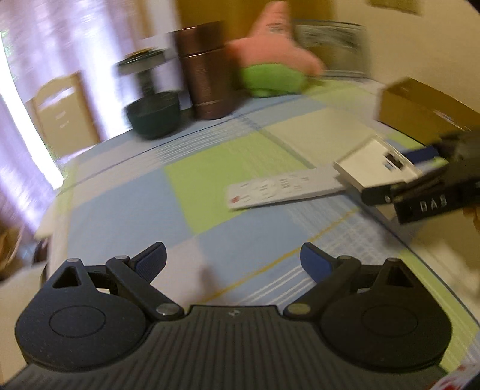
Query: If this picture were projected onto a translucent screen, which side would the white remote be on for someone watching from behind it: right or left?
Result: left
Query: If the photo were flipped horizontally, which side would the white remote be on, left or right?
Result: left
